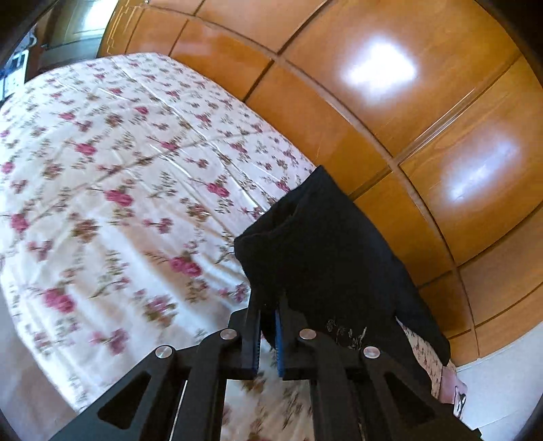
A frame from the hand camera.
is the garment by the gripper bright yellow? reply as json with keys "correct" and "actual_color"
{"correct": false, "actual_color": "black or very dark navy"}
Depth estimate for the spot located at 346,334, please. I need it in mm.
182
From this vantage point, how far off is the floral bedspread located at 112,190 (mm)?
170
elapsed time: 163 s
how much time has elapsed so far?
163 seconds
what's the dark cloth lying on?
The dark cloth is lying on a white fabric with a floral print.
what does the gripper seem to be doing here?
handling a dark piece of clothing
